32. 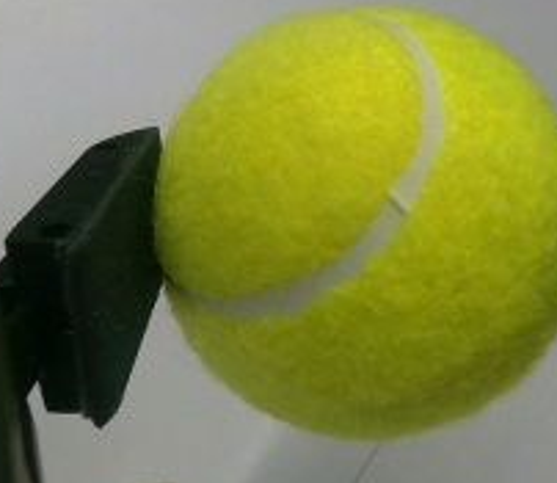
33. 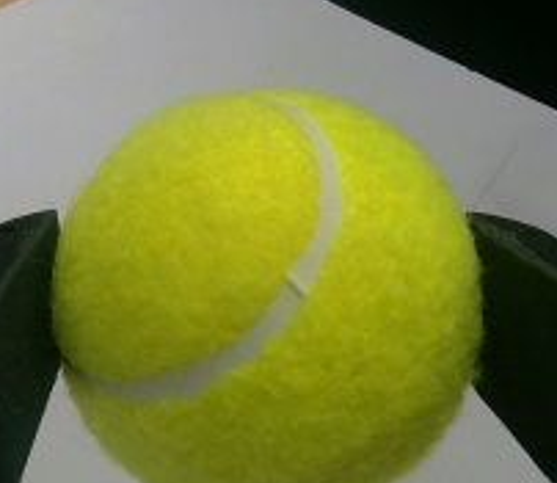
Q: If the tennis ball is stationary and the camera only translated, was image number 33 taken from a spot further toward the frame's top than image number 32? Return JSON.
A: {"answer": "yes"}
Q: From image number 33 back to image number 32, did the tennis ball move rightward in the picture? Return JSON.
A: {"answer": "yes"}
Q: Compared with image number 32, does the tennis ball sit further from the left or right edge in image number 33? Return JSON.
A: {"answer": "right"}
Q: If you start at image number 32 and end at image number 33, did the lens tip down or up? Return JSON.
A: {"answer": "up"}
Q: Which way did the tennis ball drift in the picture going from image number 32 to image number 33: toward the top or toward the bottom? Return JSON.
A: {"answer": "toward the bottom"}
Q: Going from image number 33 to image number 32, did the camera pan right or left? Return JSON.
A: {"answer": "left"}
